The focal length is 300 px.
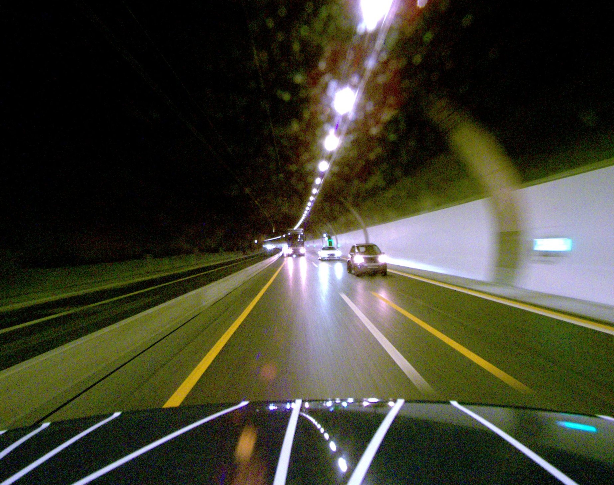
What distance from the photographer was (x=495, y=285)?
1030 cm

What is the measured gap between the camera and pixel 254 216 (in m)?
49.6

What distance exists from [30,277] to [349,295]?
11465mm

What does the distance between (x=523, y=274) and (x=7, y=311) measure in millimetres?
15167

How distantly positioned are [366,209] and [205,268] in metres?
14.4

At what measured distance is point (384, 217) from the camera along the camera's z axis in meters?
23.0

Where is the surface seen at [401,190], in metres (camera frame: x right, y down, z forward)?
(5.32, -2.90, 17.25)

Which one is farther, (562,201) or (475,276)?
(475,276)

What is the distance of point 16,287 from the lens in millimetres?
10053

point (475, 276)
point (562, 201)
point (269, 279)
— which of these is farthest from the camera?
point (269, 279)

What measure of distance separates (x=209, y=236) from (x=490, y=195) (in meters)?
28.4

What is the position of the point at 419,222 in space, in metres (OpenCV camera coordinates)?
(6.32, -1.10, 17.23)

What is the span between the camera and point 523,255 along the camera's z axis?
9451 millimetres

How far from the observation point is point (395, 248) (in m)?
21.8

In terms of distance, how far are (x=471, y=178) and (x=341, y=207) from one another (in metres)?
22.6

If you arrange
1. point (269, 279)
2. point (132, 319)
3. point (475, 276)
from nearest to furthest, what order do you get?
point (132, 319), point (475, 276), point (269, 279)

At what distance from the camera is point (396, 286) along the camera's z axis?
11.2 meters

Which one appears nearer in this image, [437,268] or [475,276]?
[475,276]

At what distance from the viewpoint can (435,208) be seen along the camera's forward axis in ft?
48.6

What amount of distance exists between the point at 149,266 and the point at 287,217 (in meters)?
48.0

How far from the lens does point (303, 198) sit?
4043 cm

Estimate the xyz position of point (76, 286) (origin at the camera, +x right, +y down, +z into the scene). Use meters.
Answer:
(-9.91, 1.90, 12.71)

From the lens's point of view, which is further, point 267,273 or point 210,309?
point 267,273
